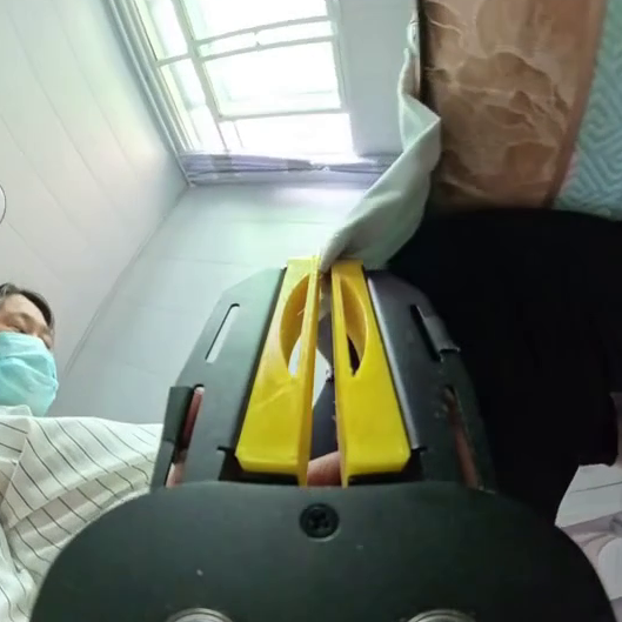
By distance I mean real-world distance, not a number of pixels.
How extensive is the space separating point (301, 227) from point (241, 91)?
1.762 meters

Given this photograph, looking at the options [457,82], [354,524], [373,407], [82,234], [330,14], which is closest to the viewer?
[354,524]

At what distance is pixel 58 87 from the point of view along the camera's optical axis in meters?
2.107

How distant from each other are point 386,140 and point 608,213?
3.305 m

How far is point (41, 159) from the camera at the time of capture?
223.5 cm

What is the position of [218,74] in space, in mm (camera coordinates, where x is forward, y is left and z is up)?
(2988, 1091, 2629)

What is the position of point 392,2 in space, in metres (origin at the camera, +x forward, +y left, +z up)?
(1.902, -0.664, 2.562)

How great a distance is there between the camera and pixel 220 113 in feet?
11.194

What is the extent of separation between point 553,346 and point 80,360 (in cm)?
396.3

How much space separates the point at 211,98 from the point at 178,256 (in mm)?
1923

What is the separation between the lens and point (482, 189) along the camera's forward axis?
355mm

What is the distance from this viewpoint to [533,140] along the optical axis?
0.269 metres

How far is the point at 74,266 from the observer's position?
2.896 metres

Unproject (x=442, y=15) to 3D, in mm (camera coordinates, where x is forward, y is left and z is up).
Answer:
(218, -128, 285)

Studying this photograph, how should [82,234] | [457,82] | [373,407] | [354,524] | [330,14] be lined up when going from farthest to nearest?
[82,234] > [330,14] > [457,82] > [373,407] > [354,524]

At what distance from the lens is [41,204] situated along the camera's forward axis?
7.771 feet

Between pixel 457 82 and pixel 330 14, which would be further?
pixel 330 14

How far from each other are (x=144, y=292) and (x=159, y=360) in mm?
950

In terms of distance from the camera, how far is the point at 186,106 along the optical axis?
341.6cm

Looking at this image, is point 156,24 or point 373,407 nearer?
point 373,407

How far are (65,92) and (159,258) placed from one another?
2.146 m

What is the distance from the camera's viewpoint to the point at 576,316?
0.870 feet

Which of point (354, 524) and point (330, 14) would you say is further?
point (330, 14)
